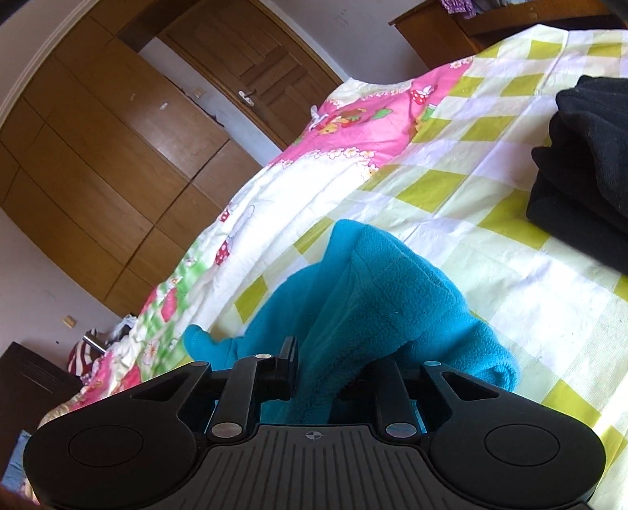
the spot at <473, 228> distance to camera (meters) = 0.2
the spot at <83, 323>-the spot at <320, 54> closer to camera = spot at <83, 323>
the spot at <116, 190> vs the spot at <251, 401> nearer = spot at <251, 401>
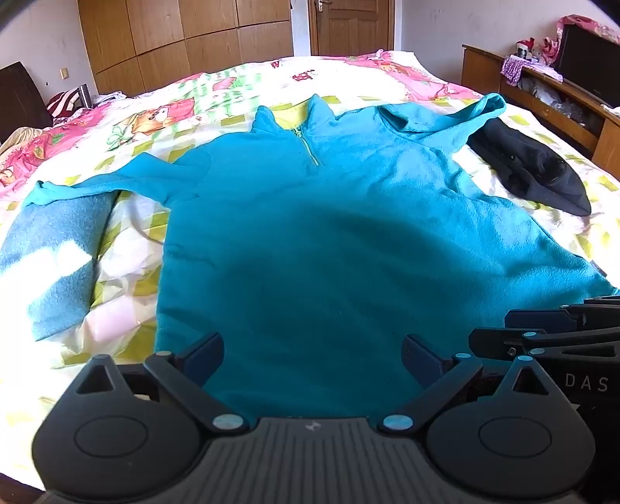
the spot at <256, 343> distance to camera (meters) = 0.2
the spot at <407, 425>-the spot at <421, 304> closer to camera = spot at <407, 425>
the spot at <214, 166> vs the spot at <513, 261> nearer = spot at <513, 261>
